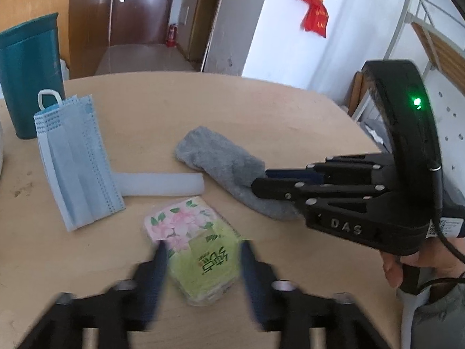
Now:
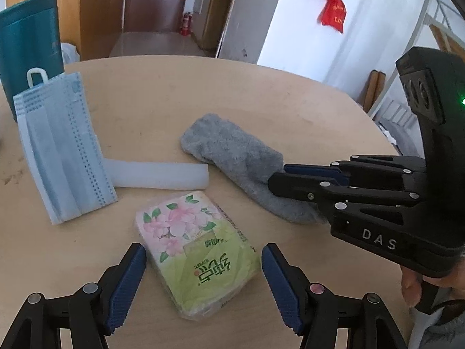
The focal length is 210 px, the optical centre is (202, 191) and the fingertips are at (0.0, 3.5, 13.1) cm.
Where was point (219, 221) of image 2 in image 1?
[215, 221]
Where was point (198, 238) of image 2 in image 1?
[199, 235]
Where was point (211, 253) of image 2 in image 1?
[211, 247]
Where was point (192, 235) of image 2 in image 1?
[194, 233]
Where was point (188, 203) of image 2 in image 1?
[188, 207]
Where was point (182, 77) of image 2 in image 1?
[172, 93]
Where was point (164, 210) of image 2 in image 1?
[168, 214]
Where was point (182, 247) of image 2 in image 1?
[186, 243]
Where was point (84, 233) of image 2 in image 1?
[96, 238]
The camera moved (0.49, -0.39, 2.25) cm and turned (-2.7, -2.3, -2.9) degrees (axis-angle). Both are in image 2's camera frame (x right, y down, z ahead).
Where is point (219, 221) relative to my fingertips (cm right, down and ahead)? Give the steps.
Match in image 1: (215, 221)
Lens distortion: small
With the camera's turn undone = (215, 221) rotated by (2.7, 2.3, 2.9) degrees = (222, 212)
Shift in y = 212 - 221 = -9 px, too small to triangulate
Depth ≈ 12.7 cm
Right of the camera = (x - centre x) * depth / focal length = (219 - 202) * 12.7 / 210 = 1.0 cm
Down from the camera = (y - centre y) * depth / focal length = (221 - 191) * 12.7 / 210 = 1.8 cm
From the fingertips = (right, down, depth) - fingertips = (1.0, 1.8, 12.7) - (0.0, 3.5, 13.1) = (1.0, -1.7, -0.4) cm
Would the fingertips close on that exact spot? maybe
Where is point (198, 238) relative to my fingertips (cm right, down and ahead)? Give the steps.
Match in image 1: (199, 235)
Lens distortion: small
With the camera's turn undone = (199, 235) rotated by (2.7, 2.3, 2.9) degrees = (205, 225)
Shift in y = 225 - 238 = -13 px
Pixels from centre = 225 - 191 = 34 px
Depth = (focal length * move down - pixels from centre * move ahead) / shift = (210 * (-0.39) - 34 * 2.25) / (-13) = (-81.9 - 76.5) / (-13) = -158.4 / (-13) = 12.2 cm
Right of the camera = (x - centre x) * depth / focal length = (198 - 202) * 12.2 / 210 = -0.2 cm
Down from the camera = (y - centre y) * depth / focal length = (238 - 191) * 12.2 / 210 = 2.7 cm
From the fingertips = (right, down, depth) - fingertips = (-0.2, 2.7, 12.2) - (0.0, 3.5, 13.1) = (-0.2, -0.8, -0.9) cm
Would the fingertips close on that exact spot? yes
